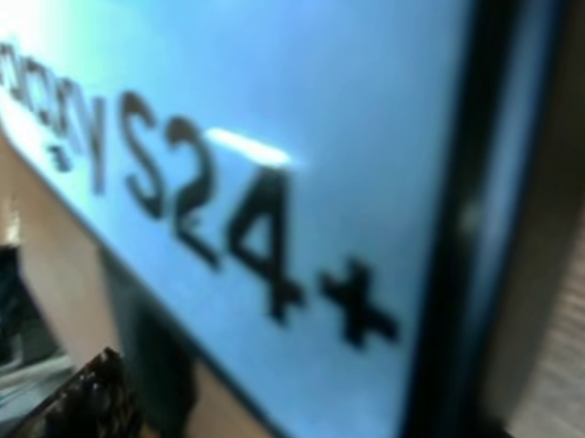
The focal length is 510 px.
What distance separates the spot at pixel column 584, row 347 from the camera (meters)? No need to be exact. 0.13
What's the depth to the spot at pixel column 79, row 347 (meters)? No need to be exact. 0.55
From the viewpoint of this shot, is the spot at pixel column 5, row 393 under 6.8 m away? yes
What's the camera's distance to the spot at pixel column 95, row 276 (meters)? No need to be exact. 0.46
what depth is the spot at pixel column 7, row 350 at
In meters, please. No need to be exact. 2.81
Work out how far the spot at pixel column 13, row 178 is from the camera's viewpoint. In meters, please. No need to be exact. 0.73
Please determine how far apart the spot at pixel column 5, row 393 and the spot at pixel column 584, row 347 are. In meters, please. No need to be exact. 3.18
